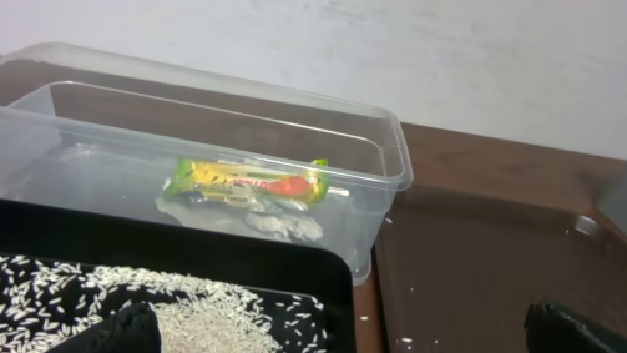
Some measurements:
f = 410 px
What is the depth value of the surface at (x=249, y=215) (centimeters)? That's 31.4 cm.
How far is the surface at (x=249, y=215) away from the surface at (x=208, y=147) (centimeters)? roughly 7.0 cm
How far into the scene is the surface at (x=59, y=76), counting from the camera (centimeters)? Its depth is about 37.5 cm.
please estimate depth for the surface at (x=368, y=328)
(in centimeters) Roughly 29.6 cm.
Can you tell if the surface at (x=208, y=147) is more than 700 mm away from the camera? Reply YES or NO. NO
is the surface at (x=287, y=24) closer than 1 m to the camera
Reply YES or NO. YES
